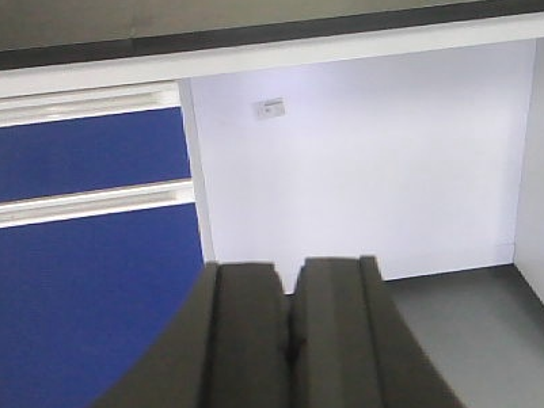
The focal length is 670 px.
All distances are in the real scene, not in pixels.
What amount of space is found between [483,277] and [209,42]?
3.212ft

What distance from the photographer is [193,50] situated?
788mm

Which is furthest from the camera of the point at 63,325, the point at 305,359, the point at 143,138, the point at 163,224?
the point at 63,325

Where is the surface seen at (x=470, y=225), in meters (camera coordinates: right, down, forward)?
(0.434, 0.047, 1.461)

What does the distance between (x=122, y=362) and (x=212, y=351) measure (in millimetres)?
997

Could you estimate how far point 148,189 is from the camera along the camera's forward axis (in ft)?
2.951

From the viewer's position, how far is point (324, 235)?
142.5cm

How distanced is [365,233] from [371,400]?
4.500 feet

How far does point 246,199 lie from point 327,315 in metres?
1.262

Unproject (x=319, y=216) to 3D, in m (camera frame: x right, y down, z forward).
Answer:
(0.099, 0.025, 1.398)

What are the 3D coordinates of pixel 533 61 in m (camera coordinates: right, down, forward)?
(0.506, -0.275, 1.259)

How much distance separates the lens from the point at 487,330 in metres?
1.375

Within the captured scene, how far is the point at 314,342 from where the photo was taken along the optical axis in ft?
0.294

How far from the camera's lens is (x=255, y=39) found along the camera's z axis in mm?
787

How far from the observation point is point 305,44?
80.4 cm

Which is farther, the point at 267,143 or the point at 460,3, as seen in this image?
the point at 267,143

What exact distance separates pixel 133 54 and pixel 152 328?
1.412ft

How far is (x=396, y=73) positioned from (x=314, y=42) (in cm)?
48.4

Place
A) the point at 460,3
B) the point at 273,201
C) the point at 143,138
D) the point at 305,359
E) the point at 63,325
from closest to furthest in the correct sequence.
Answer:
the point at 305,359 → the point at 460,3 → the point at 143,138 → the point at 63,325 → the point at 273,201

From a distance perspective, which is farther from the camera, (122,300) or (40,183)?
(122,300)

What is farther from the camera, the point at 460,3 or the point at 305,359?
the point at 460,3

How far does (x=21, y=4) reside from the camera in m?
0.922

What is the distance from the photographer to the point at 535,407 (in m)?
1.211
